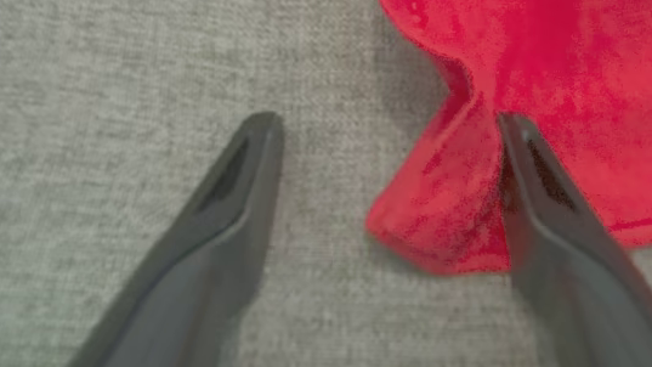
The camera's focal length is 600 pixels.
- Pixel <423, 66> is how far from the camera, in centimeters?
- 10.2 cm
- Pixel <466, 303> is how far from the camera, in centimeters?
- 8.8 cm
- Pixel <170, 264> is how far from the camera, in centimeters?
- 7.6 cm
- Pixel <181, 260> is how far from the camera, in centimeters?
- 7.6 cm
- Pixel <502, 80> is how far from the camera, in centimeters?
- 9.8 cm
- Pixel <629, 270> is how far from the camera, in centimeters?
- 7.3 cm
